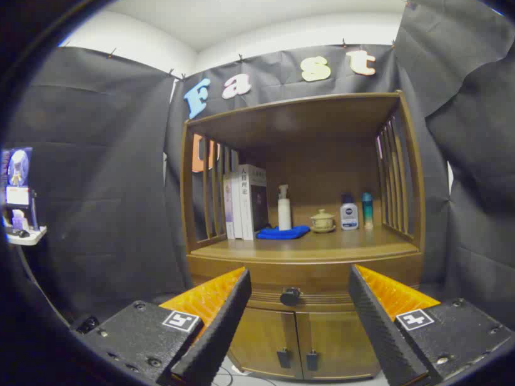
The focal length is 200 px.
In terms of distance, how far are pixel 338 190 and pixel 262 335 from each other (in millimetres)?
600

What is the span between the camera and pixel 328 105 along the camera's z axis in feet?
1.368

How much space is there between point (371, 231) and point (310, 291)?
331 mm

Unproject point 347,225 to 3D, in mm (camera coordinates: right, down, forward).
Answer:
(302, 130, 629)

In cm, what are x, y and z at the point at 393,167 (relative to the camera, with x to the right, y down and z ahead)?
(35.7, -7.9, 44.2)

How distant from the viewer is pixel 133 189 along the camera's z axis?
113.1cm

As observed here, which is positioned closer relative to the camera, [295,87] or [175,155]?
[295,87]

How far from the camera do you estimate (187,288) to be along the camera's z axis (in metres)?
1.314

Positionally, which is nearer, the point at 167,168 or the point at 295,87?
the point at 295,87

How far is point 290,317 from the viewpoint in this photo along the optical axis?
371 millimetres

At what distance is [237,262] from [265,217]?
1.098 ft

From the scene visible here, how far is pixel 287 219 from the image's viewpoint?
2.300 ft

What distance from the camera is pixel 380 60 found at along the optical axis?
84.7 centimetres

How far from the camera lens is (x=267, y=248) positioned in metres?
0.512

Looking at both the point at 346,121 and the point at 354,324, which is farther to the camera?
the point at 346,121

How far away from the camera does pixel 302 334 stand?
0.360m

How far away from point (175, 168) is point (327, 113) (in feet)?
3.802

